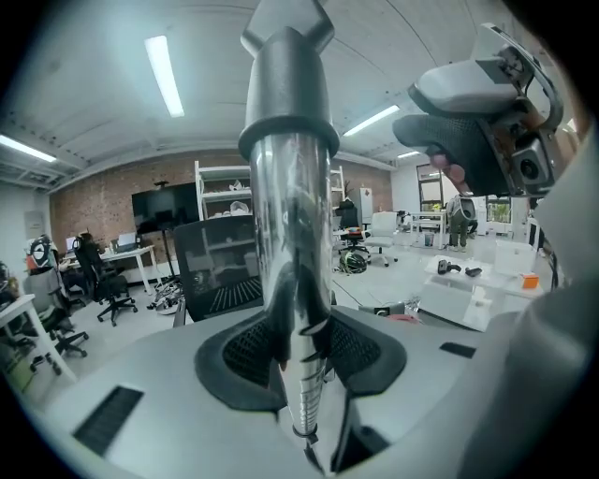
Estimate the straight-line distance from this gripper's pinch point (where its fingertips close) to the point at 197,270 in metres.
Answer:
0.670

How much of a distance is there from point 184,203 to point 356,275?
10.269 ft

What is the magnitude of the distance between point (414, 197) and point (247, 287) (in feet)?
24.611

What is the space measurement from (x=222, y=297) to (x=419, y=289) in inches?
81.91

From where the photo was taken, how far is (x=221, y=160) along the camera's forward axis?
268.3cm

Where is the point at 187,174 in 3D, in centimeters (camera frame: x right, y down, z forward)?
(-230.1, -132.3, 238.3)

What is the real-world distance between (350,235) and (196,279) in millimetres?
2803

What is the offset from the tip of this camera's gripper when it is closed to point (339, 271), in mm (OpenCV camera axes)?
(668, 508, 2141)

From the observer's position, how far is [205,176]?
228.7cm

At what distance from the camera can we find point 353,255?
228.0 centimetres

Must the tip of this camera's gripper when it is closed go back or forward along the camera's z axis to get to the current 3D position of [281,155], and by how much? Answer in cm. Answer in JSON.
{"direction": "back", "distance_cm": 3.7}

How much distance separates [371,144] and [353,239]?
138.17 inches

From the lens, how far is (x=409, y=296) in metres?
1.336

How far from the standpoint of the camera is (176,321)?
379mm

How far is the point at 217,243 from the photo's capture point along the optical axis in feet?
2.183

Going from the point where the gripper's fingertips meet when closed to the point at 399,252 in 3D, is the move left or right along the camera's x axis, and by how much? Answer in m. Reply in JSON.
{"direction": "right", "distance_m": 2.324}

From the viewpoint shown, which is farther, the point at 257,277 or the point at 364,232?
the point at 364,232

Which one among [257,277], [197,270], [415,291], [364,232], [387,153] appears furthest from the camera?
[387,153]

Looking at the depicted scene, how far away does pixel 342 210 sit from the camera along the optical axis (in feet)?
10.465

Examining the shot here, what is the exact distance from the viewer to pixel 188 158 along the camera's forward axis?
234.9cm

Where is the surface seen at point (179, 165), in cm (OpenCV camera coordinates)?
(-249.0, -152.6, 227.1)

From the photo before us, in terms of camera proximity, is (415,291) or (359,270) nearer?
(415,291)

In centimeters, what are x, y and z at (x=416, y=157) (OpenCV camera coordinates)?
(533.8, -363.8, 483.3)

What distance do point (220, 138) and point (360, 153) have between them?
469.5 centimetres

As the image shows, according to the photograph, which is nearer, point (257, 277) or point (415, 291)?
point (257, 277)

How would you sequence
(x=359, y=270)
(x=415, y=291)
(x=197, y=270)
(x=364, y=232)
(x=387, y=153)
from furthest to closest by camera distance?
(x=387, y=153), (x=364, y=232), (x=359, y=270), (x=415, y=291), (x=197, y=270)

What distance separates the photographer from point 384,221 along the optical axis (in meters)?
2.498
